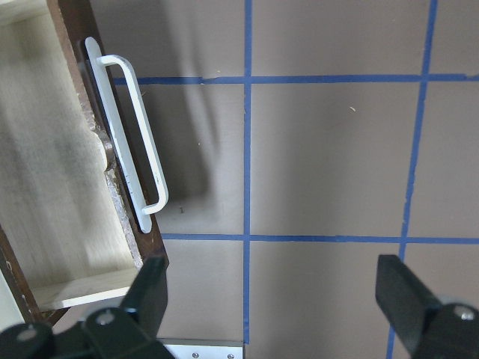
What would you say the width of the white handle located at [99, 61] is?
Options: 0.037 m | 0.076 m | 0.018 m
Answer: 0.037 m
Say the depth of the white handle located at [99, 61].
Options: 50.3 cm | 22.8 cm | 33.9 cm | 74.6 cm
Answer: 33.9 cm
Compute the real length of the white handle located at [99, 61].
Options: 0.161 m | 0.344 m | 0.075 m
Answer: 0.161 m
